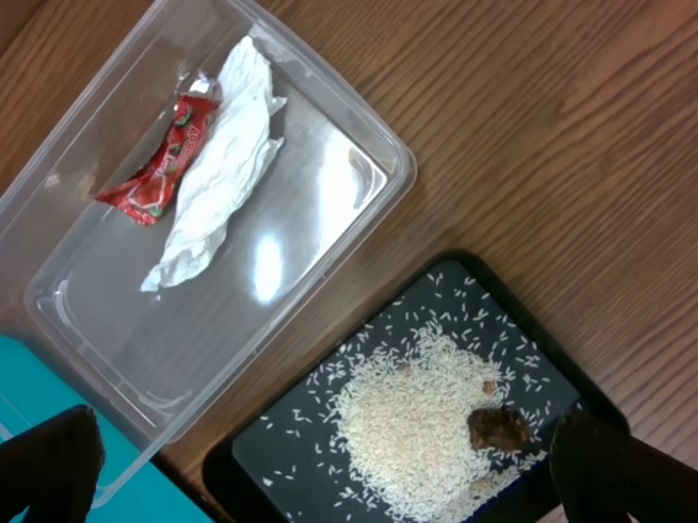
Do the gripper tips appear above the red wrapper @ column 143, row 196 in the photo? no
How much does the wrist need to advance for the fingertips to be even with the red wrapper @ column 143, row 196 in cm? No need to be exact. around 29 centimetres
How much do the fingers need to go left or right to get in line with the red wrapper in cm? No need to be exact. 15 centimetres left
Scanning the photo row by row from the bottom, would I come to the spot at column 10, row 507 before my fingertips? yes
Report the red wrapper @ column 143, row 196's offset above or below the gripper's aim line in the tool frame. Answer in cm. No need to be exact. 4 centimetres down
